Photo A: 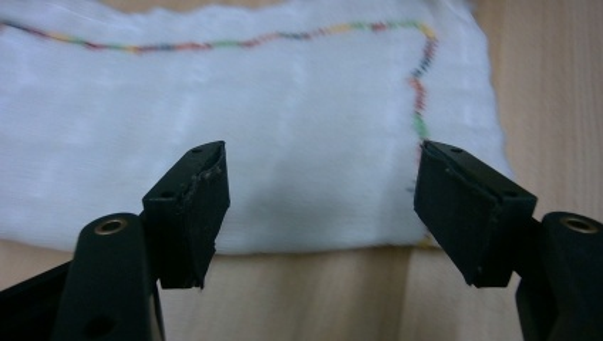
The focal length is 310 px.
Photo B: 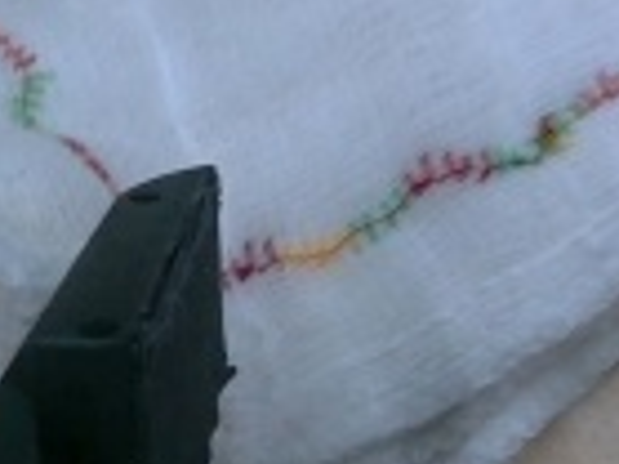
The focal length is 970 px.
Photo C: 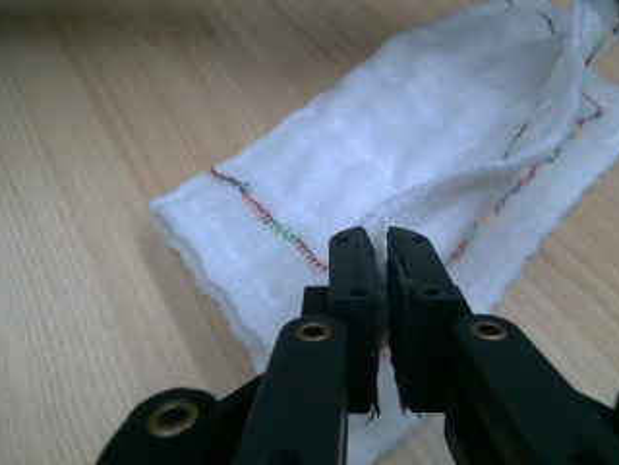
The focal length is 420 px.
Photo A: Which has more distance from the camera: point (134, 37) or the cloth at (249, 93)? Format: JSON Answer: {"value": "point (134, 37)"}
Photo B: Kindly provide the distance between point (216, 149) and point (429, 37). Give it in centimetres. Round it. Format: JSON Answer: {"value_cm": 4}
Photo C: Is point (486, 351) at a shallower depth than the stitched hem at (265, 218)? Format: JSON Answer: {"value": true}
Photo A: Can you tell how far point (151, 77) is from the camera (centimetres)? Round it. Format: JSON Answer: {"value_cm": 17}
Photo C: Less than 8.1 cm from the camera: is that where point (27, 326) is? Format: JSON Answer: {"value": false}
